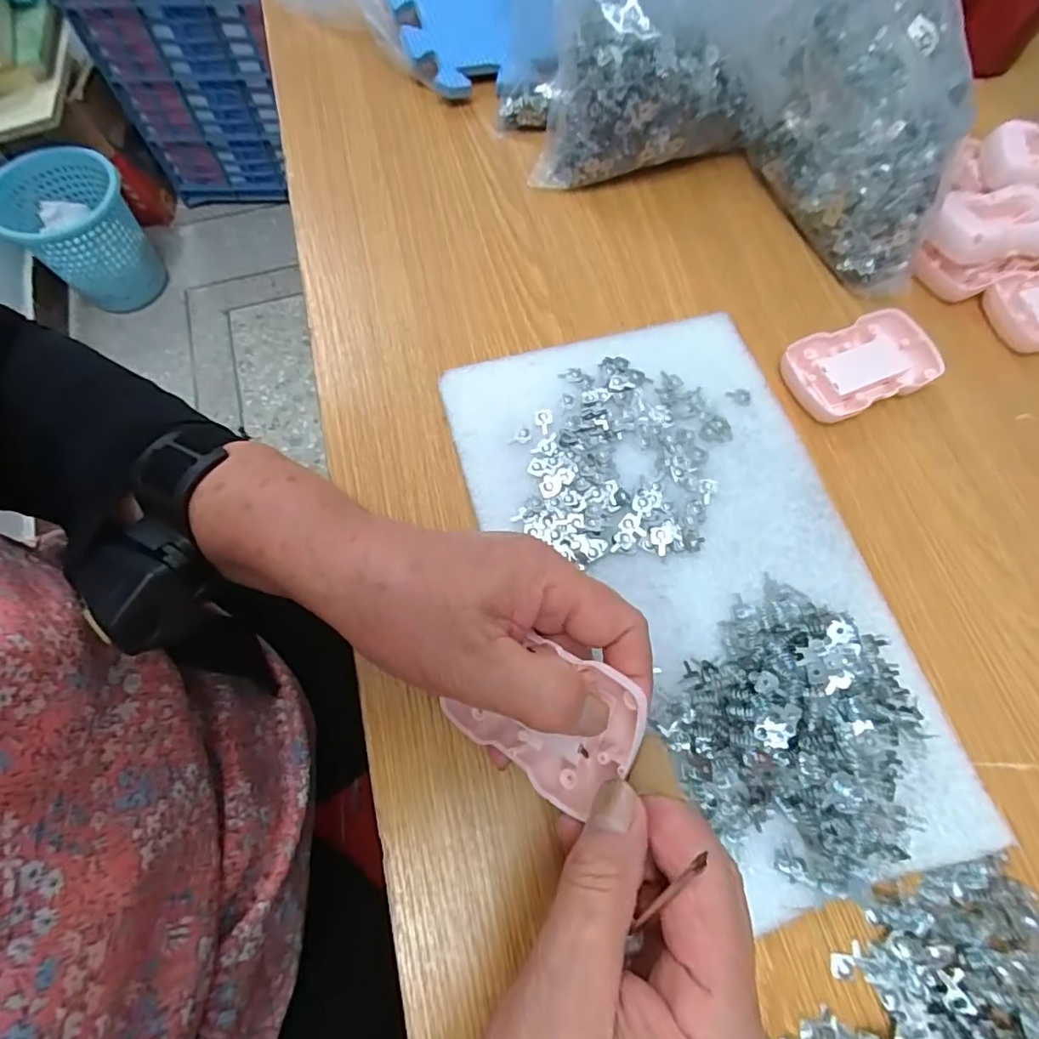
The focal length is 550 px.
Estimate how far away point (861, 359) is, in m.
0.319
